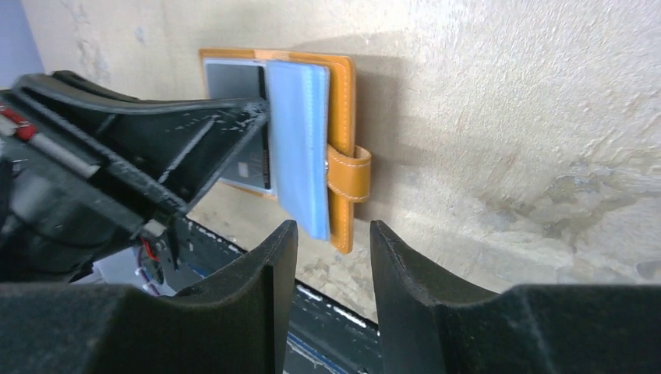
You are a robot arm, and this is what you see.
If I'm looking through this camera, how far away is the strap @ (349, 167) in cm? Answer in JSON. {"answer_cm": 16.2}
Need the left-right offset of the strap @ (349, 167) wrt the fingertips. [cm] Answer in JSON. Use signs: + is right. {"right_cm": 0.8}
